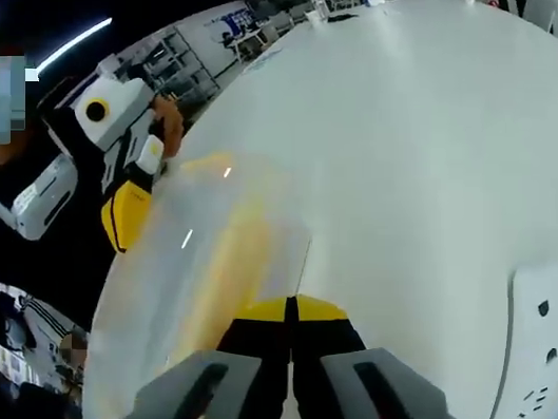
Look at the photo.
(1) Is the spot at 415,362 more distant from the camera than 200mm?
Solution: Nope
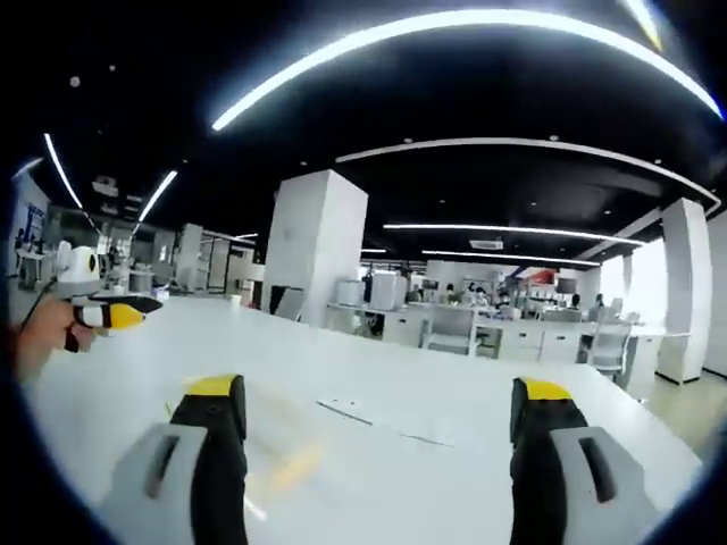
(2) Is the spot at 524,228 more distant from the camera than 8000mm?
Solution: Nope
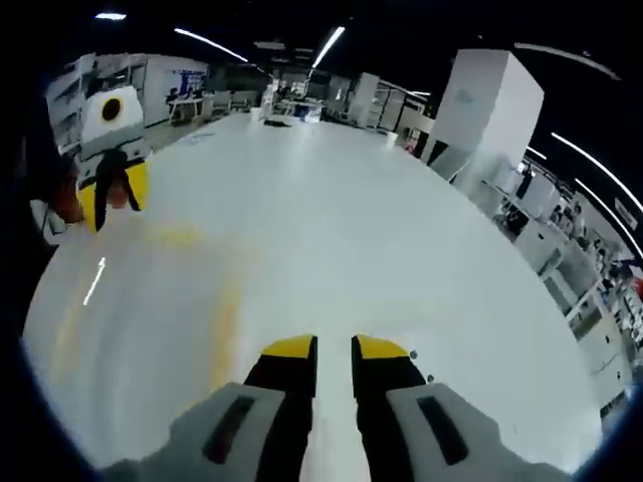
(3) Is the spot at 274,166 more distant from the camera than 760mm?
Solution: Nope
